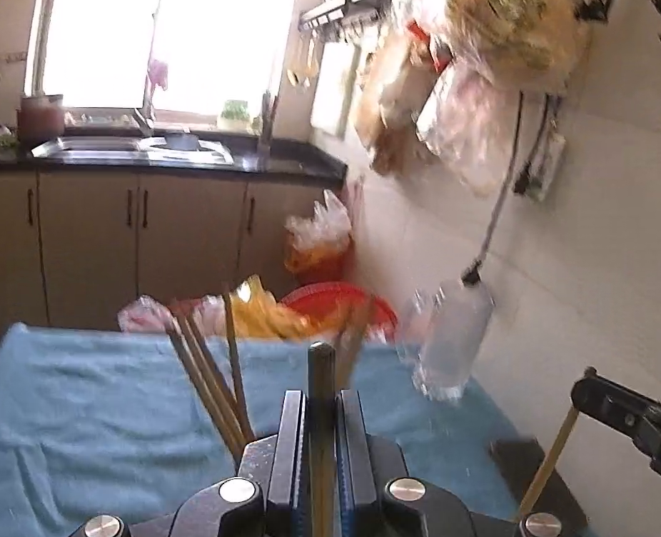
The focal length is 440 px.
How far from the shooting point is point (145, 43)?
1681 millimetres

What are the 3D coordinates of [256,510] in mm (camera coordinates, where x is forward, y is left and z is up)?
(75, 14, -47)

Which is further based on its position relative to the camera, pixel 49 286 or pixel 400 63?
pixel 49 286

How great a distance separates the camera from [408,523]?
2.87 inches

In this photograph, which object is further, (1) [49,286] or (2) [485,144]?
(1) [49,286]

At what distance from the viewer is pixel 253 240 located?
5.037 ft

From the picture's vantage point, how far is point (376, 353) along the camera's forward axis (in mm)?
681

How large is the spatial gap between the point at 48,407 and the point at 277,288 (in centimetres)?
124.0

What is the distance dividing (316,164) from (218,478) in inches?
55.89

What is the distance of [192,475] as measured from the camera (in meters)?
0.388

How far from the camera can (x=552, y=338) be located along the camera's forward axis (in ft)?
2.096

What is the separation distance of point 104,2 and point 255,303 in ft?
5.469

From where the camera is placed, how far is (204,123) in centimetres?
189.0

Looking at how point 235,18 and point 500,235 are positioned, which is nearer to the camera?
point 500,235

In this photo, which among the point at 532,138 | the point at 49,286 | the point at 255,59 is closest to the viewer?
the point at 532,138

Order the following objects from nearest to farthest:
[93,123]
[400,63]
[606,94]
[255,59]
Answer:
[606,94]
[400,63]
[93,123]
[255,59]

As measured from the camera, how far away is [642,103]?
18.59 inches

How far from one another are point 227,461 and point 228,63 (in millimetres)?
1853

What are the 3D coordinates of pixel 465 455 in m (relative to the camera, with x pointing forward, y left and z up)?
(0.490, -0.169, -0.230)

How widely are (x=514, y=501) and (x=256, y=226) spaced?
126.0 cm

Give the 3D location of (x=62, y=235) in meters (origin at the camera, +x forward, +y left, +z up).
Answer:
(1.312, 0.922, 0.125)

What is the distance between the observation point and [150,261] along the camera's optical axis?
1.458 m

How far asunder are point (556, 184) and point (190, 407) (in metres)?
0.635
